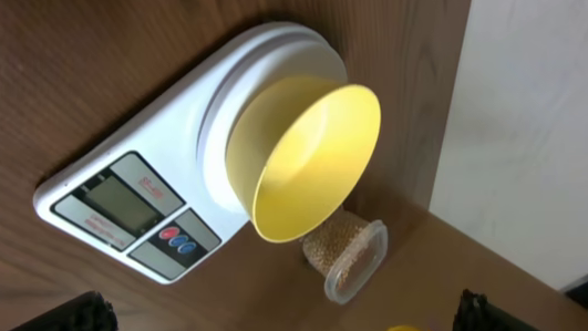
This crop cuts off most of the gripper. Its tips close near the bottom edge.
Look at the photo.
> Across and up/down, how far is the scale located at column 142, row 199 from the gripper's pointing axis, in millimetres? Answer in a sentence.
To line the gripper up with the scale located at column 142, row 199 in its own frame, it should move 93 mm to the left and 35 mm down.
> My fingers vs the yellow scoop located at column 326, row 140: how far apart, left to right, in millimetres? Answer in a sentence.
Compared with the fingertips, the yellow scoop located at column 326, row 140 sits off to the side by 30 mm to the right.
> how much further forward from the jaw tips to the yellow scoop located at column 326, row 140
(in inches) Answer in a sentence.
Measured along the approach axis, the fingertips are short of the yellow scoop located at column 326, row 140 by 7.8 in.
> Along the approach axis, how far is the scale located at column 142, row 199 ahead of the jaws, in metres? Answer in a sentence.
Projected onto the approach axis, the distance from the fingertips to the scale located at column 142, row 199 comes to 0.133 m.
